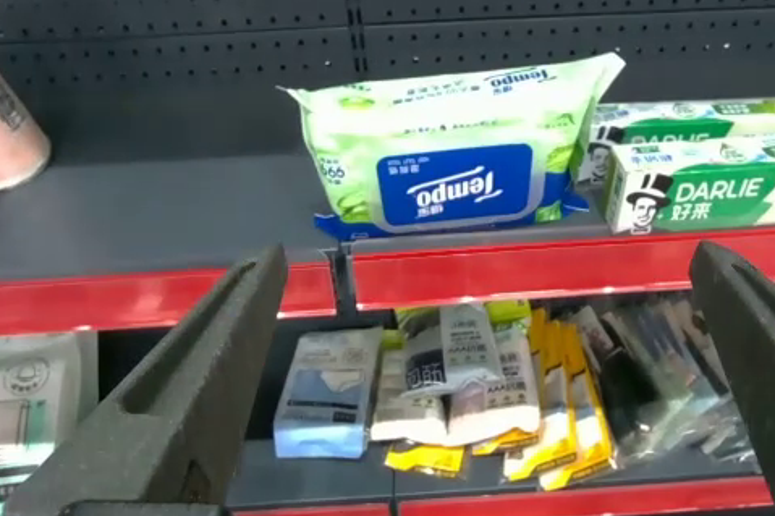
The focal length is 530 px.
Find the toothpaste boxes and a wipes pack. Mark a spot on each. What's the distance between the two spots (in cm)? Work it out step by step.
Toothpaste boxes: pixel (770, 172), depth ~ 34.8 cm
Wipes pack: pixel (447, 149), depth ~ 32.6 cm
Offset in the image plane ~ 21.6 cm
Depth offset = 34.8 - 32.6 = 2.2 cm
Total distance = sqrt(offset in the image plane**2 + depth offset**2) = sqrt(21.6**2 + 2.2**2) = 21.7 cm
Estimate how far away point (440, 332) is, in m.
0.761
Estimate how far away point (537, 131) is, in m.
0.329
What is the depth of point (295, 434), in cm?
71.6
